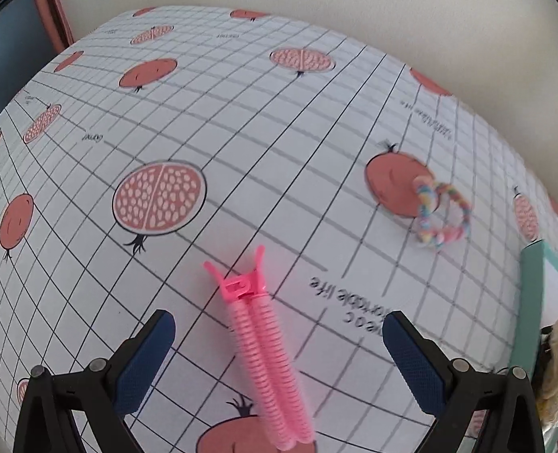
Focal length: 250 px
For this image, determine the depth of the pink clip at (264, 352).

About 10.6 centimeters

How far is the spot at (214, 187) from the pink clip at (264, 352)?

About 10.5 centimeters

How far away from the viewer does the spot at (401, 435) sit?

About 10.1 centimeters

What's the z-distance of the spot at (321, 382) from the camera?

About 11.6 centimeters

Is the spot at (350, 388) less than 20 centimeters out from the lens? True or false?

True

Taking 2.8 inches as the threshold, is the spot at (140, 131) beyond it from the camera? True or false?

True

